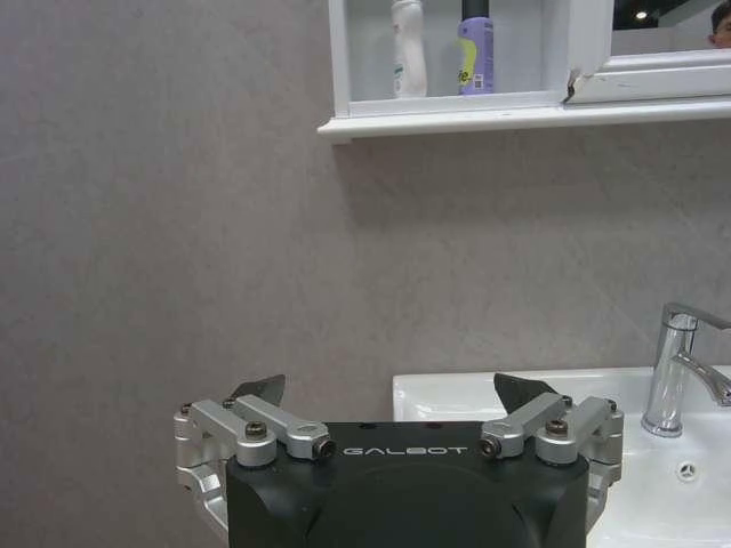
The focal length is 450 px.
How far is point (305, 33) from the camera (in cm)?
63.0
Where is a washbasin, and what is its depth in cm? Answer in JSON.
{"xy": [671, 499], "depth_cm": 60.9}
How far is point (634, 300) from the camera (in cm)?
69.0
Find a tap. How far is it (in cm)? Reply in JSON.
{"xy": [660, 419], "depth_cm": 64.8}
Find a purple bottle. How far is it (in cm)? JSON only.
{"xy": [475, 29], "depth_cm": 55.2}
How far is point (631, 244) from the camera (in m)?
0.671
